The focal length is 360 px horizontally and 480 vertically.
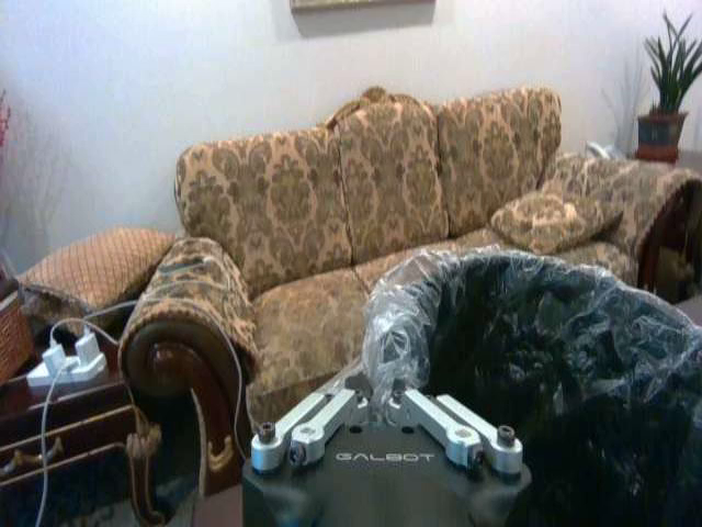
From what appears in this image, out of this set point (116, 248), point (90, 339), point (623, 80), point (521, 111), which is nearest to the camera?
point (90, 339)

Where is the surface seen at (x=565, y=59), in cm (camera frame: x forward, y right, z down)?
(228.1, 137.7, -99.4)

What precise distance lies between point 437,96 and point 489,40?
0.410 meters

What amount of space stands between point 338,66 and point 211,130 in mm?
704

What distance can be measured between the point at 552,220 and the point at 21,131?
7.803 ft

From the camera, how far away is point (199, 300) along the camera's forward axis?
113.7cm

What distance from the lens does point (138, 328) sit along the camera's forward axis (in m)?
1.034

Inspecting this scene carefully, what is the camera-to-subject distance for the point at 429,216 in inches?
72.46

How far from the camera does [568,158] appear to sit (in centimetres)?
190.2

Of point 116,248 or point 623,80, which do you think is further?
point 623,80

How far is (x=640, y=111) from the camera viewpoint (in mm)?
2563

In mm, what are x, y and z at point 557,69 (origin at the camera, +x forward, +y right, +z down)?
(2282, 1327, -947)

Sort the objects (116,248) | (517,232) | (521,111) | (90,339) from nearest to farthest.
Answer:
(90,339) → (116,248) → (517,232) → (521,111)

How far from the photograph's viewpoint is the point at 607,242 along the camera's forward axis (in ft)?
5.148

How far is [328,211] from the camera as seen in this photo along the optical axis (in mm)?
1716

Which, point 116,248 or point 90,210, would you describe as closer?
point 116,248

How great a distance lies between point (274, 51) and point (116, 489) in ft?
5.119

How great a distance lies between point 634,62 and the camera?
8.020 ft

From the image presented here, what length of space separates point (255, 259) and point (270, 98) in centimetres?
66.0

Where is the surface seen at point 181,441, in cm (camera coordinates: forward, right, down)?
(121.0, -58.1, 45.0)

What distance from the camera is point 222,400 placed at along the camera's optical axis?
114.2 cm

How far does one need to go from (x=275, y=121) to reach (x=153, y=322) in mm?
1094

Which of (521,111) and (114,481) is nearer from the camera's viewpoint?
(114,481)
